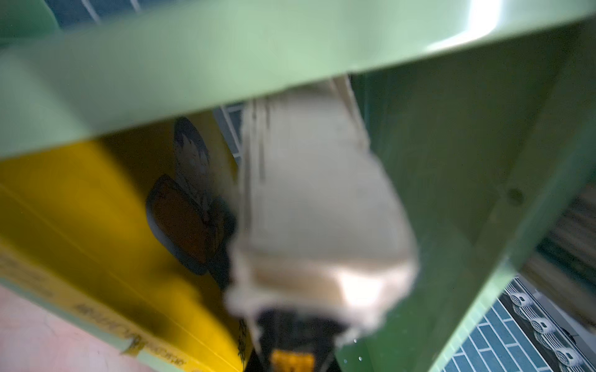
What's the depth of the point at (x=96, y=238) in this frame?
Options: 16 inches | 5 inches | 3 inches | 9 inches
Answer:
3 inches
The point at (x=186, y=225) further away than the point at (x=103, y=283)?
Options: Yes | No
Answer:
Yes
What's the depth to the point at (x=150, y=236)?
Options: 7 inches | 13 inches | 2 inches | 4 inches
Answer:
4 inches
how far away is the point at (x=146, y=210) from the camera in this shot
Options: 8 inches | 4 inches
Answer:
4 inches
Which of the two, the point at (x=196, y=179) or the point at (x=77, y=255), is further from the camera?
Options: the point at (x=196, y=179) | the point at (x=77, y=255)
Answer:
the point at (x=196, y=179)
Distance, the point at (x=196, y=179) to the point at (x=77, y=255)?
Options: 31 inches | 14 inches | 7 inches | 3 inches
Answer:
3 inches
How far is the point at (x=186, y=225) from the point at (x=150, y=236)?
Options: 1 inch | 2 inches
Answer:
1 inch
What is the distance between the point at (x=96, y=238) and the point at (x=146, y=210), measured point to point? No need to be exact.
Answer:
1 inch
